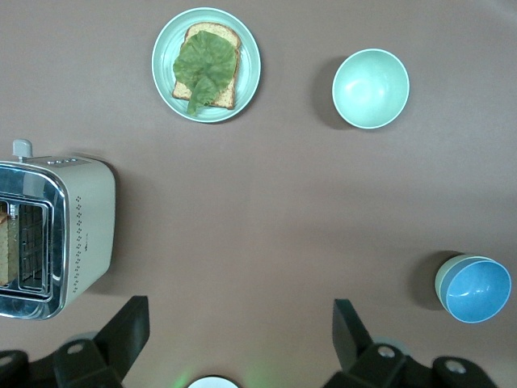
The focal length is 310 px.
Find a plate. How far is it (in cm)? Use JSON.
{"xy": [166, 52], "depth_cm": 57.7}
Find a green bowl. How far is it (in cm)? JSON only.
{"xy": [370, 86], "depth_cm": 58.8}
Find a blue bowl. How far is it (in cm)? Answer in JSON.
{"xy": [472, 284], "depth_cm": 65.2}
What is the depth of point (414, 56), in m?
0.59
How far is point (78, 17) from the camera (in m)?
0.58
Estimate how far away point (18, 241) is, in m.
0.48
